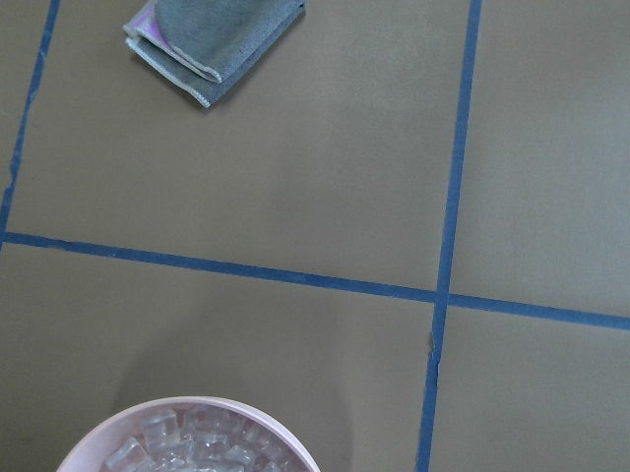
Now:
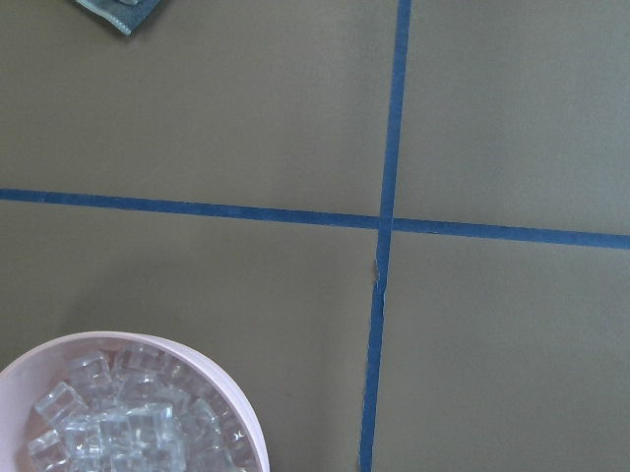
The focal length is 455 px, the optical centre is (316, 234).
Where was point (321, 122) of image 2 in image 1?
[384, 200]
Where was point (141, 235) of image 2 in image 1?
[207, 295]
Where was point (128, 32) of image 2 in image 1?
[207, 106]
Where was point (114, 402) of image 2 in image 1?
[183, 462]
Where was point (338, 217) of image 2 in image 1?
[397, 289]
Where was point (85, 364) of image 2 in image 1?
[155, 421]
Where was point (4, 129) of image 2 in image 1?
[80, 185]
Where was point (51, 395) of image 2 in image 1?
[121, 451]
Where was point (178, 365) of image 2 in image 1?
[252, 427]
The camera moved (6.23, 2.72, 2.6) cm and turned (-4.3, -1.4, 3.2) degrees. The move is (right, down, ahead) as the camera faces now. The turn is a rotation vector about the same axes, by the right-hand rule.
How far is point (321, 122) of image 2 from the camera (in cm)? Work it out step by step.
In image 1: (384, 200)
Lens distortion: small
With the camera's turn undone = (384, 200) rotated by (4.3, 1.4, -3.2) degrees = (393, 161)
Shift in x = 393 − 321 = 72 px
Pixels from centre = 393 − 316 = 77 px
Depth = (focal length × move right − pixels from centre × move ahead) ÷ shift = (455 × 6.23 − 77 × 2.6) ÷ 72 = (2834.65 − 200.2) ÷ 72 = 2634.45 ÷ 72 = 36.6 cm
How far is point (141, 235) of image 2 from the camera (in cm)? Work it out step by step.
In image 1: (207, 295)
Lens distortion: small
With the camera's turn undone = (207, 295) rotated by (4.3, 1.4, -3.2) degrees = (222, 266)
Shift in x = 222 − 141 = 81 px
Pixels from centre = 222 − 316 = -94 px
Depth = (focal length × move right − pixels from centre × move ahead) ÷ shift = (455 × 6.23 − (-94) × 2.6) ÷ 81 = (2834.65 − (-244.4)) ÷ 81 = 3079.05 ÷ 81 = 38.0 cm
